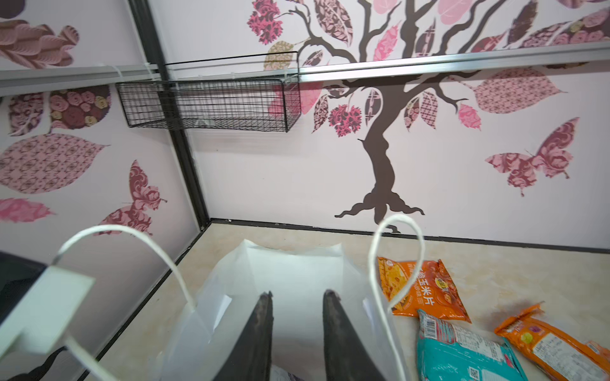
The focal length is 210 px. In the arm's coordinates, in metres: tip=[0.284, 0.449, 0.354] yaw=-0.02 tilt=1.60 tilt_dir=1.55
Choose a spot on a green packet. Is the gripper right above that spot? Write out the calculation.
Green packet: at (456, 356)
Where the gripper would land: below the image
Offset right in the image ≈ 0.217 m
Offset up in the image ≈ 0.126 m
Image right, in the arm's axes = (cos(yaw), sin(yaw)) = (cos(-0.02), sin(-0.02)) = (1.000, -0.020)
Image up, in the arm's axes = (-sin(yaw), cos(yaw)) = (0.020, 1.000)
Move = offset right · image right + offset up · image up = 0.217 · (1.000, -0.020) + 0.126 · (0.020, 1.000) = (0.220, 0.122) m
Target = tip + move = (0.284, 0.449) + (0.220, 0.122) = (0.504, 0.571) m
Distance to move = √(0.220² + 0.122²) = 0.252 m
Lined up (within 0.02 m)? 0.252 ≥ 0.02, so no
